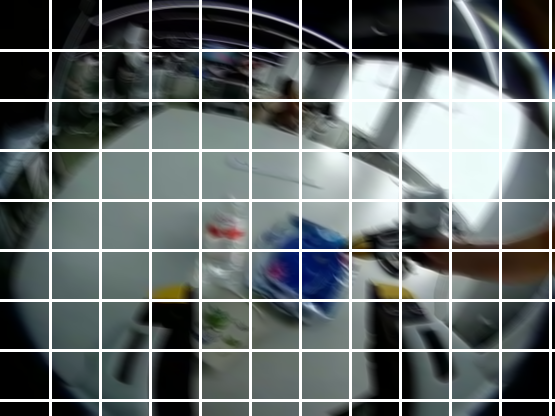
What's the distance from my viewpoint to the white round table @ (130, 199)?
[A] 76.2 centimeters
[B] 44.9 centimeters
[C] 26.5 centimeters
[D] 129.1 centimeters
C
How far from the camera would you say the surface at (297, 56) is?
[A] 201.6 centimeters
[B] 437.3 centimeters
B
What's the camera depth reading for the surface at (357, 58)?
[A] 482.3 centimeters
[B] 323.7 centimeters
B
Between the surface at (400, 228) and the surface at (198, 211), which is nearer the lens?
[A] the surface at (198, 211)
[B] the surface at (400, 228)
B
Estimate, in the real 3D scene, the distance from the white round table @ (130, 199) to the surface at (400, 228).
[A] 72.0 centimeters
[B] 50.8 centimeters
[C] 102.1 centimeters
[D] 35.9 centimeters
B
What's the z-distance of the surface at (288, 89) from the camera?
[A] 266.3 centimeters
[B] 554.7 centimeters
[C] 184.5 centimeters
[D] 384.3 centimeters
C
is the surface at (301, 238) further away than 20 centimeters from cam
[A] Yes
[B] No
A
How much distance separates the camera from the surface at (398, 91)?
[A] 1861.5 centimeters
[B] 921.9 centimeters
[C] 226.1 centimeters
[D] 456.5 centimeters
C
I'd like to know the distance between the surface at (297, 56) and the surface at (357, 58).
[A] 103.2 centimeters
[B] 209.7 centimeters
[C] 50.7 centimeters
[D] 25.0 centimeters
B
